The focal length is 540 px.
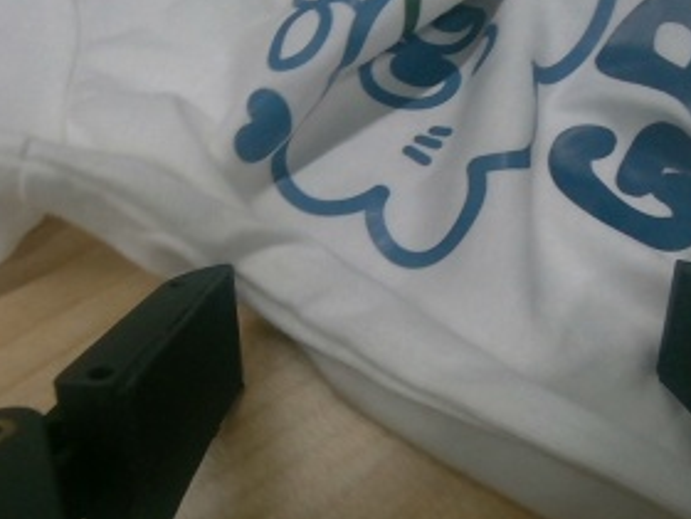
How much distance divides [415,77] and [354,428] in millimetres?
83

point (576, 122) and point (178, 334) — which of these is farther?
point (576, 122)

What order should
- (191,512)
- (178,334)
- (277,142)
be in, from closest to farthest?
(178,334), (191,512), (277,142)

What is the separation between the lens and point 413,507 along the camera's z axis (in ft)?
0.301

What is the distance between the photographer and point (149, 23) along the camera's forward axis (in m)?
0.133

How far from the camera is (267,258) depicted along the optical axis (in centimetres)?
9.4

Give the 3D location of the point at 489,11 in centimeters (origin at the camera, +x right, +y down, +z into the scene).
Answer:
(3.7, -6.3, 13.3)

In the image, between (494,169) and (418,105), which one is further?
(418,105)

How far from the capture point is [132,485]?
63mm

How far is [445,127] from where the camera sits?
0.407ft

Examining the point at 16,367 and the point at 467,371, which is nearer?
the point at 467,371

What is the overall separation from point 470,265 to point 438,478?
1.50 inches

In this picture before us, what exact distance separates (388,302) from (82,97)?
0.082 metres

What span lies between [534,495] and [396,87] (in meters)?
0.093

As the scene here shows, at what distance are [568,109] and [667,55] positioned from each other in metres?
0.030

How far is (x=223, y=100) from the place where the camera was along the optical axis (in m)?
0.118

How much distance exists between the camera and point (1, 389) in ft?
0.354

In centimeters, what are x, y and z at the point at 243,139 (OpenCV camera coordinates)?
(-2.0, -2.4, 10.9)

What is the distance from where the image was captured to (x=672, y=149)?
104 millimetres

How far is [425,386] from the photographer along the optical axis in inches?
3.19

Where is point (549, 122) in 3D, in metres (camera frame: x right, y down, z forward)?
(0.043, -0.029, 0.108)

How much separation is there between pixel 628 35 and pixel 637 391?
3.38 inches

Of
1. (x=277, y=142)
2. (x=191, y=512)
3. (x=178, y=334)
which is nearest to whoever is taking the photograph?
(x=178, y=334)
